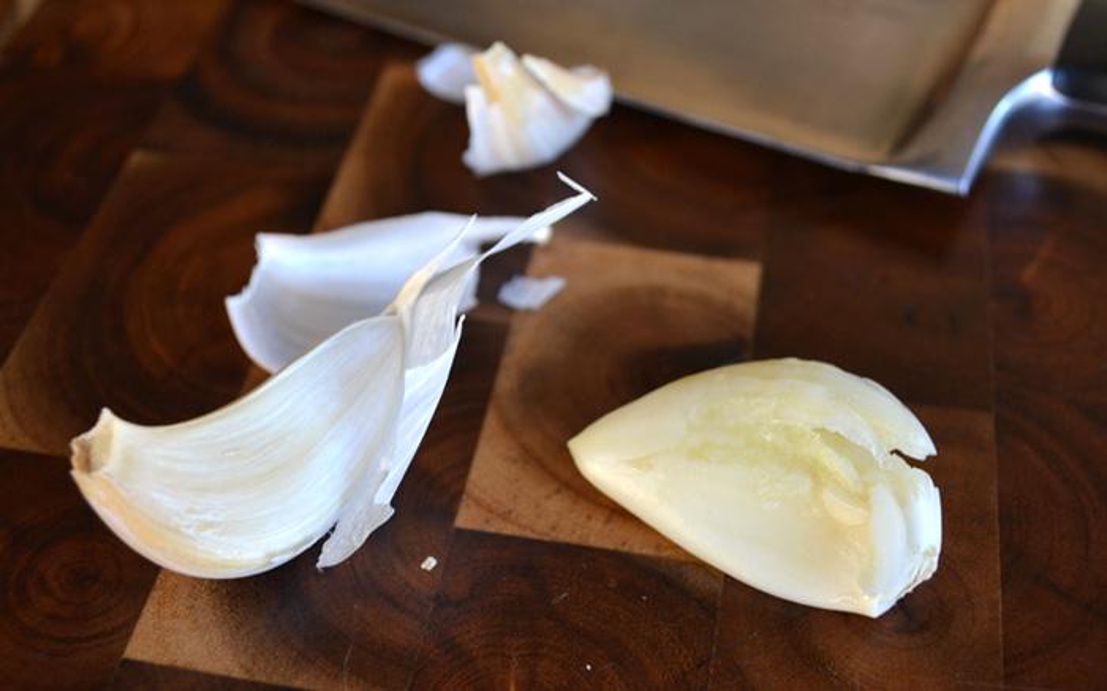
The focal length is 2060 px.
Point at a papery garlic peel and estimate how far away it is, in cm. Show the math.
Location: (291, 440)
Opposite edges: (130, 544), (590, 198)
Apparent span = √((590 - 130)² + (544 - 198)²) = 576 px
True span ≈ 4.4 cm
Distance from the camera = focal length · true span / apparent span = 2060 · 4.4 / 576 = 15.7 cm
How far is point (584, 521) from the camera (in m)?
0.167
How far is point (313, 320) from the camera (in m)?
0.176
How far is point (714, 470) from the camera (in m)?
0.164
